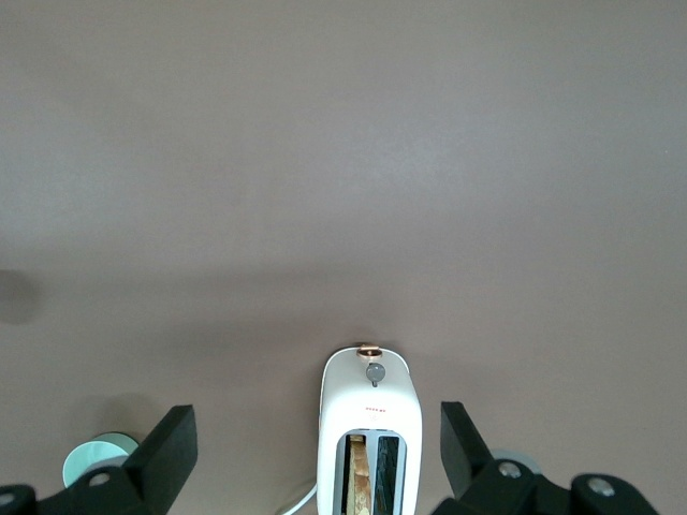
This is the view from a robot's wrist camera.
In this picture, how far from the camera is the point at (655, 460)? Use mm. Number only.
691

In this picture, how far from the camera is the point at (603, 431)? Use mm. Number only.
685

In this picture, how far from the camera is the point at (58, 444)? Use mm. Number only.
702

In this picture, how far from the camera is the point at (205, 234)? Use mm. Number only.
647

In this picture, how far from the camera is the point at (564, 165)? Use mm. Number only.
624

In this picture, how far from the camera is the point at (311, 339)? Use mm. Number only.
670

